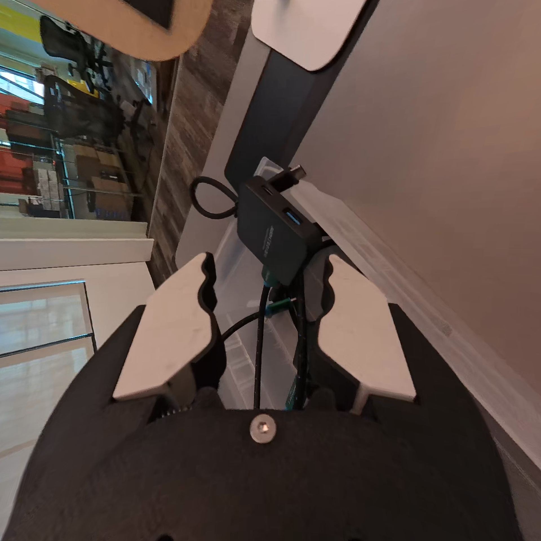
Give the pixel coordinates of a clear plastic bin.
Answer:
(360, 234)

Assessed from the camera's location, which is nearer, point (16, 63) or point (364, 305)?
point (364, 305)

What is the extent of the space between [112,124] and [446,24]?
3362mm

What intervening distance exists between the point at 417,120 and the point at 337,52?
10.7 cm

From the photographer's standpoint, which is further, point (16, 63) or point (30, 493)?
point (16, 63)

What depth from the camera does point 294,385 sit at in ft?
0.763

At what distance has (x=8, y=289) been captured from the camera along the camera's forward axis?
2.271 metres

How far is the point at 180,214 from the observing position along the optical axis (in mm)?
2305

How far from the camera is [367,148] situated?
0.662 feet

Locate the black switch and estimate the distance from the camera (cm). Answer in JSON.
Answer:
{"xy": [272, 234], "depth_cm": 14.0}

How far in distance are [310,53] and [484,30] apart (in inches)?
5.69

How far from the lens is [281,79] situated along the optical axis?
0.866 feet

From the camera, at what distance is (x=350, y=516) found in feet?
0.127

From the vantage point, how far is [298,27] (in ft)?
0.779

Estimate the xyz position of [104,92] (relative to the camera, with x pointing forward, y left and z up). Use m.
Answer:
(2.384, 1.738, 1.872)

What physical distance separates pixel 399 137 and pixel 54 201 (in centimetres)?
358.2

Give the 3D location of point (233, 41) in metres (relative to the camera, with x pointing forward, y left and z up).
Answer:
(1.432, 0.232, 1.443)

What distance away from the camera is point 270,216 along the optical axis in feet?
0.432

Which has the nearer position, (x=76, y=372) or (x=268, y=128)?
(x=268, y=128)
